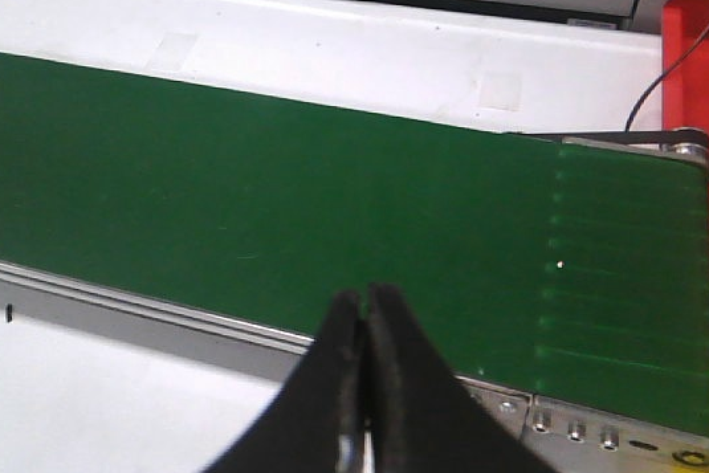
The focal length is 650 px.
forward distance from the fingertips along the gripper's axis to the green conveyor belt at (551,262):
18.9 centimetres
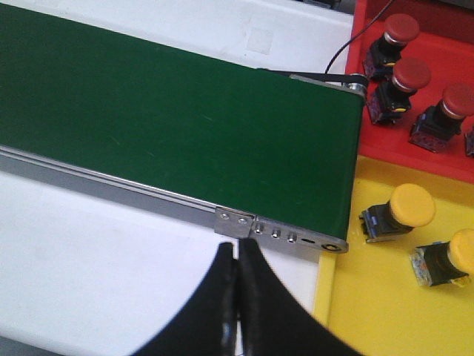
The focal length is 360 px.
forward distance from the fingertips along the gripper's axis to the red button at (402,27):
32.6 centimetres
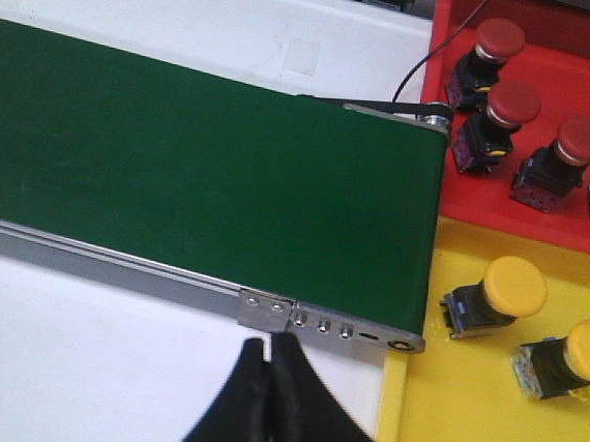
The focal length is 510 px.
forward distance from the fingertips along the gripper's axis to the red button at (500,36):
32.7 centimetres
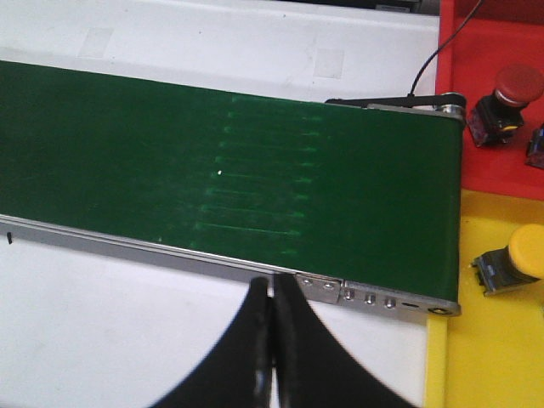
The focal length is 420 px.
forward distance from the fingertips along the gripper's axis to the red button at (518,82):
25.6 centimetres
